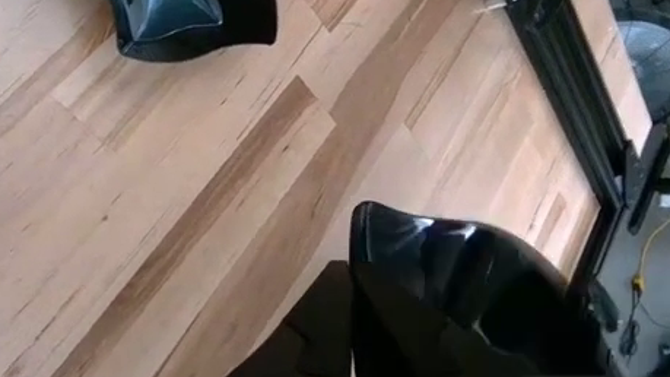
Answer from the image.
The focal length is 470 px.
### Quick one: depth of the spot at (229, 300) in millimeters? Just the number.
276

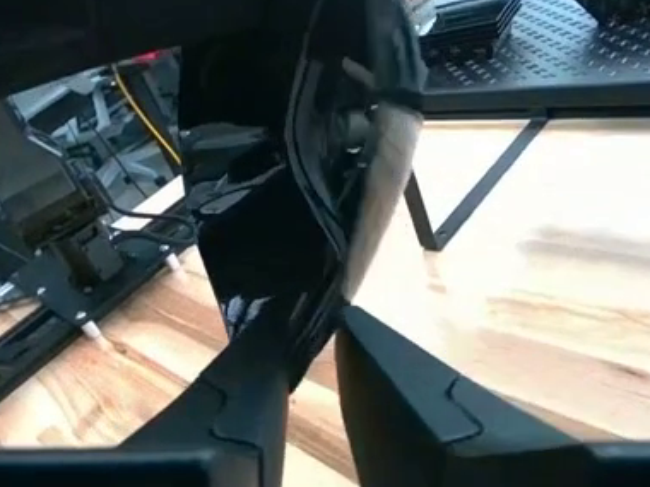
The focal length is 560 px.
### Quick one: depth of the spot at (411, 482) in millimeters? Just the number.
68

